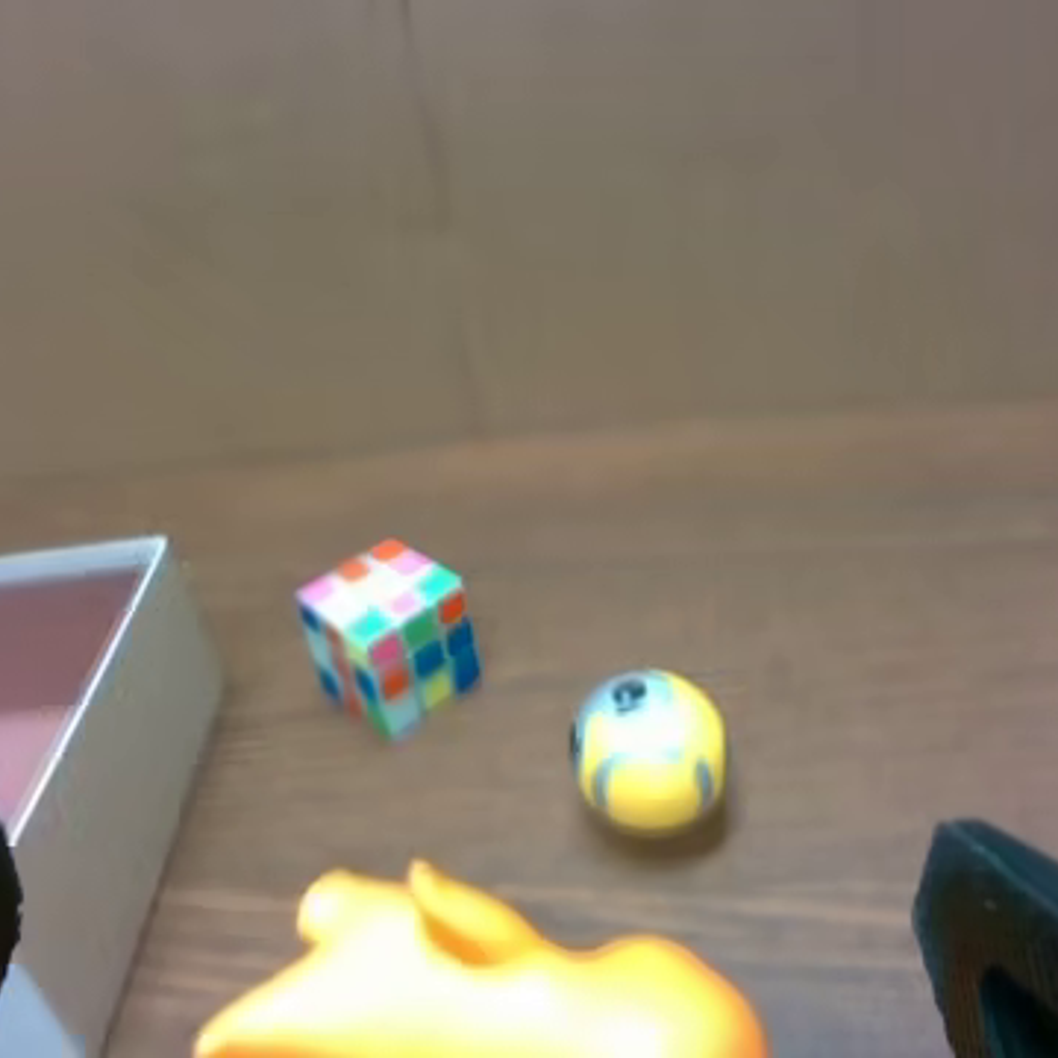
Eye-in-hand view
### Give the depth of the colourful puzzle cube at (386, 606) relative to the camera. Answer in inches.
16.5

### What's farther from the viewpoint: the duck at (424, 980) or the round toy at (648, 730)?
round toy

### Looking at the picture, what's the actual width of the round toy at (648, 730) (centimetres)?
5.5

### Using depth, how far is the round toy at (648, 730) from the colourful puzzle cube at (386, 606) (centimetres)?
13.5

